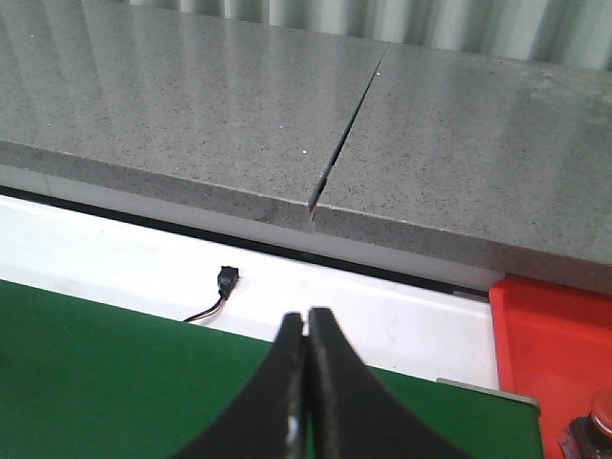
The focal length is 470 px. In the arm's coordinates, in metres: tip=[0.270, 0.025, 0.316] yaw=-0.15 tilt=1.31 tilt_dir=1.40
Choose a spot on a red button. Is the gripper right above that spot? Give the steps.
Red button: pixel (602, 399)
Where the gripper would land: below the picture
Error right in the picture ~ 0.244 m
Error up in the picture ~ 0.141 m
Picture right, in the arm's axes = (cos(yaw), sin(yaw)) = (cos(-0.15), sin(-0.15)) = (0.989, -0.149)
Picture up, in the arm's axes = (-sin(yaw), cos(yaw)) = (0.149, 0.989)
Move = error right * picture right + error up * picture up = 0.244 * (0.989, -0.149) + 0.141 * (0.149, 0.989) = (0.262, 0.103) m
New position = tip + move = (0.270, 0.025) + (0.262, 0.103) = (0.532, 0.128) m
Distance to move = sqrt(0.262**2 + 0.103**2) = 0.282 m
Lined up (within 0.02 m)? 0.282 >= 0.02, so no
